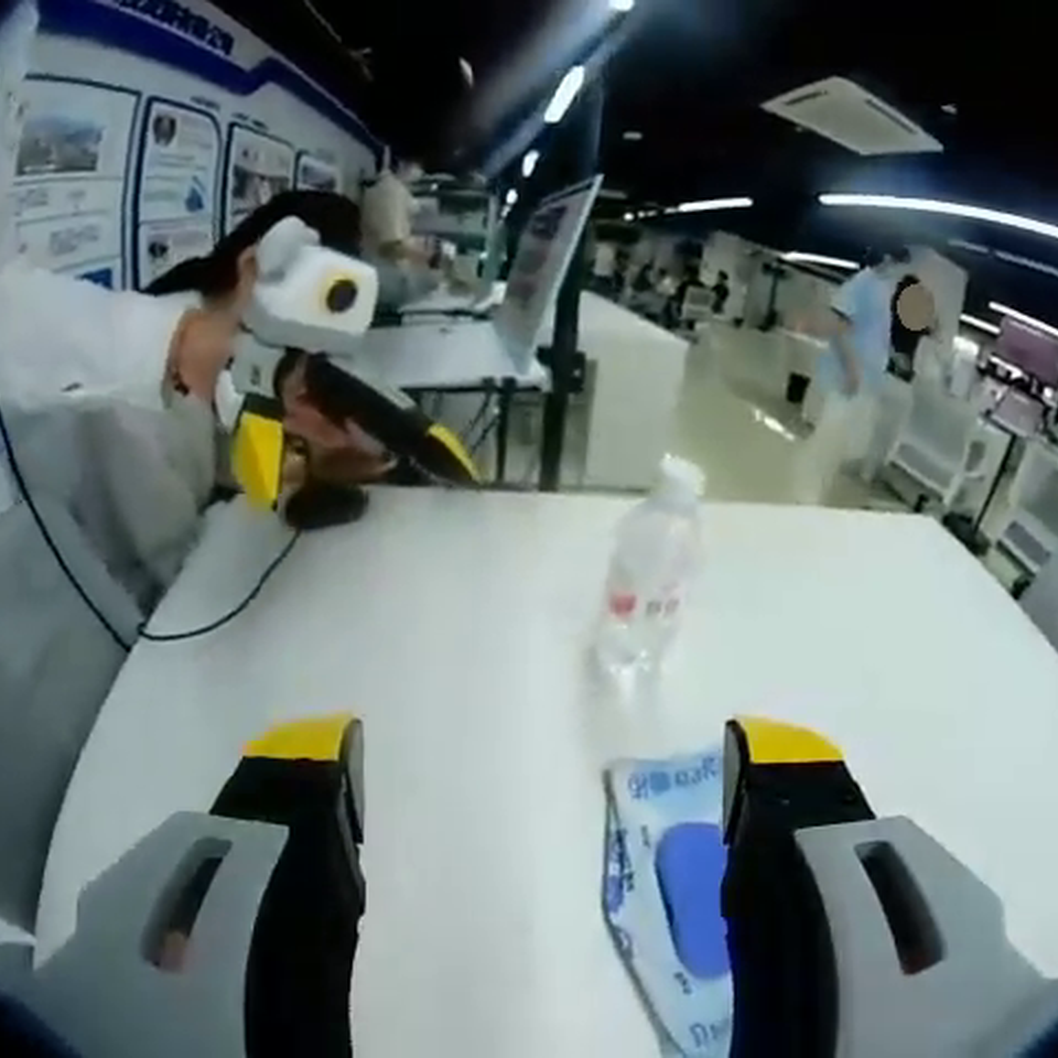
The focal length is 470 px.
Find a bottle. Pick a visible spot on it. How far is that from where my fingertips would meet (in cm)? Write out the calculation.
Where the fingertips would meet: pixel (571, 705), depth ≈ 12.8 cm
Bottle: pixel (655, 556), depth ≈ 28.8 cm
Forward = object depth - fingertip depth = 28.8 - 12.8 = 16.0 cm
Right of the fingertips ≈ 6.7 cm
Down from the fingertips ≈ -2.9 cm
Straight-line distance = √(forward² + right² + down²) = √(16.0² + 6.7² + (-2.9)²) = 17.6 cm
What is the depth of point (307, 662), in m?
0.327
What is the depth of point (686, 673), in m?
0.360
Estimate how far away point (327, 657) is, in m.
0.334
